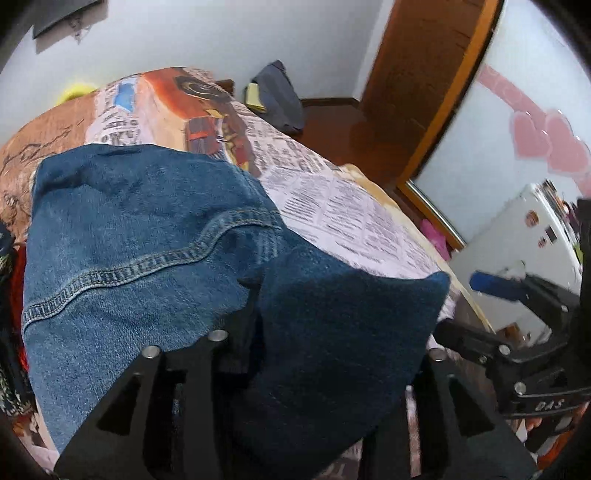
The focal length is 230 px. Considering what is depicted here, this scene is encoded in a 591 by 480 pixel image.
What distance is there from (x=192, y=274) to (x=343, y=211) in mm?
174

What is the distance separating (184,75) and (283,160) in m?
0.409

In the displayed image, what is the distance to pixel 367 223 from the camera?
0.232 metres

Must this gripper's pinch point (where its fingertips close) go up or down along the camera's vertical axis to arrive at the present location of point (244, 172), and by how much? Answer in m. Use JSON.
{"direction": "up", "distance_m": 0.083}

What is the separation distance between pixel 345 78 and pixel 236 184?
1.954 m

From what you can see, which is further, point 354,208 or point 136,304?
point 354,208

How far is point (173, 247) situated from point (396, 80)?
193.0 cm

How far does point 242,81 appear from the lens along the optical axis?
1139 mm

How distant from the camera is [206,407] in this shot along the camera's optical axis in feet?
0.142

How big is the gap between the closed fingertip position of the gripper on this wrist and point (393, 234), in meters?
0.153

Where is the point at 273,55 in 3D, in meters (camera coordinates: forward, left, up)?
(1.080, 0.145, 1.152)

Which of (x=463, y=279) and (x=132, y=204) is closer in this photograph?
(x=132, y=204)

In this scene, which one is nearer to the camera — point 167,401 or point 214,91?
point 167,401

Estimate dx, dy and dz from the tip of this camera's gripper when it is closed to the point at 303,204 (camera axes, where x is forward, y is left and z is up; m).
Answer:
(0.104, -0.007, 0.070)

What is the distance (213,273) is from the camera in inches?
4.56

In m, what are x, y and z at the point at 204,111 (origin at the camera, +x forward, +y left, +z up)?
(0.370, 0.182, 0.251)

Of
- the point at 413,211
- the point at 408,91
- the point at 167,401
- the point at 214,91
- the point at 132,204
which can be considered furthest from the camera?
the point at 408,91

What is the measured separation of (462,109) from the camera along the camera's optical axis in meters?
0.665

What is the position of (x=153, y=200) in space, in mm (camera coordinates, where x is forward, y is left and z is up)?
(124, 92, 25)

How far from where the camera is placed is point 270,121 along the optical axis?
1186mm

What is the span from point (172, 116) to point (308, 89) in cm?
149.2

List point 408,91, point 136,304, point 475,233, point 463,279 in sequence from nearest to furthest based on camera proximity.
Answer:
point 136,304 → point 463,279 → point 475,233 → point 408,91

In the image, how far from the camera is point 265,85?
1077 millimetres

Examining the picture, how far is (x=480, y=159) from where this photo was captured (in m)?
0.697

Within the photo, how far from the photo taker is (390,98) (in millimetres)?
1448

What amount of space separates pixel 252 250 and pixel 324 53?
5.756 ft

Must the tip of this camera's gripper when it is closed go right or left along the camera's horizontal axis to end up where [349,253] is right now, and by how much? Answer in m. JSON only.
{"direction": "right", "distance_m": 0.049}
